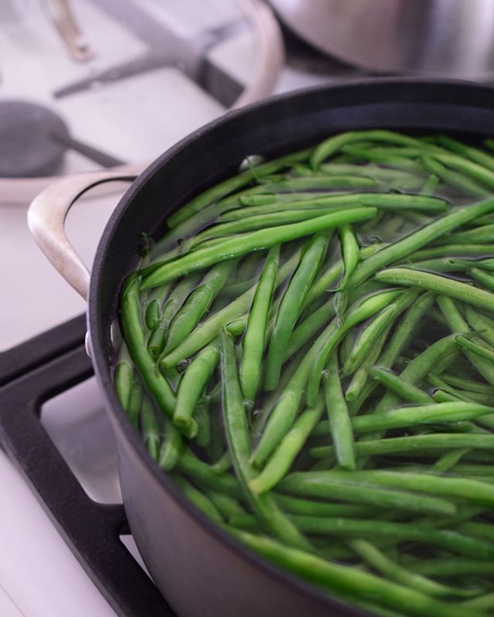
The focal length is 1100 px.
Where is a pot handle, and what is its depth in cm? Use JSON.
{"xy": [54, 222], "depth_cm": 55.6}
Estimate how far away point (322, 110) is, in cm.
65.3
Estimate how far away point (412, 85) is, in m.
0.65
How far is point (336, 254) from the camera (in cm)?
59.8
